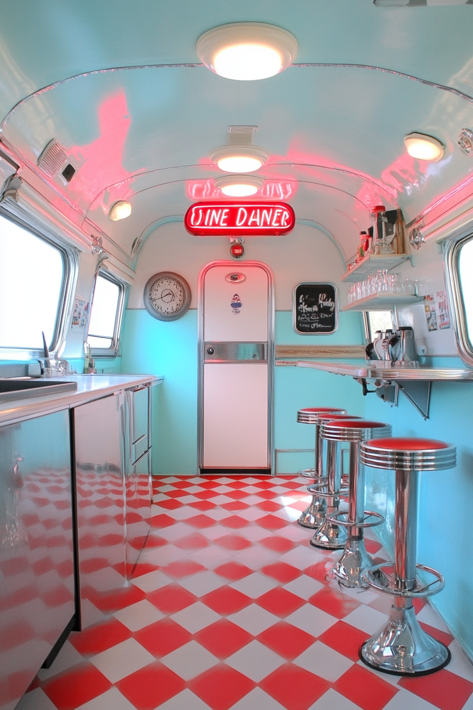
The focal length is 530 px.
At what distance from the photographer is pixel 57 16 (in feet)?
7.08

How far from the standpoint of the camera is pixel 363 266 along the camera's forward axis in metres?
3.94

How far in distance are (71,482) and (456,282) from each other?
2313mm

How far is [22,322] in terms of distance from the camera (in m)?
3.65

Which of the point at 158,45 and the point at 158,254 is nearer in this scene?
the point at 158,45

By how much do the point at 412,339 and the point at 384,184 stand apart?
3.68ft

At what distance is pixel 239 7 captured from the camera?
2170 millimetres

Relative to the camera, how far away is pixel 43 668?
6.97 ft

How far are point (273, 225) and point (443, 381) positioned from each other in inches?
90.1

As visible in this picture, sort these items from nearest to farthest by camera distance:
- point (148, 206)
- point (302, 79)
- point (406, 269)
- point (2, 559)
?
point (2, 559) < point (302, 79) < point (406, 269) < point (148, 206)

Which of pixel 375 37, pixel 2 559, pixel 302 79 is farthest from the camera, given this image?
pixel 302 79

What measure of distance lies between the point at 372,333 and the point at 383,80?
10.7 feet

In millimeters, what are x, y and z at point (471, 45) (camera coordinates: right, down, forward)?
(969, -1276, 2197)

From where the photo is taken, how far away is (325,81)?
9.23 feet

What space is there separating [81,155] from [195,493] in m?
3.17

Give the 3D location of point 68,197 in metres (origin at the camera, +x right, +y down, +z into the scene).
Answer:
(-1.11, -1.04, 3.52)

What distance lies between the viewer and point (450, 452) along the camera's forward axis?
227 cm

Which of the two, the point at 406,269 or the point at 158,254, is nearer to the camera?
the point at 406,269

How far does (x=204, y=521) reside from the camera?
4219 mm

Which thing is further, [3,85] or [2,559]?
[3,85]

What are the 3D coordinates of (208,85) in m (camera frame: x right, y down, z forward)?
(-0.15, -1.47, 2.92)

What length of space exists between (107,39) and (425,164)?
70.5 inches

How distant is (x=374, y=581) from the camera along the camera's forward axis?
237 centimetres
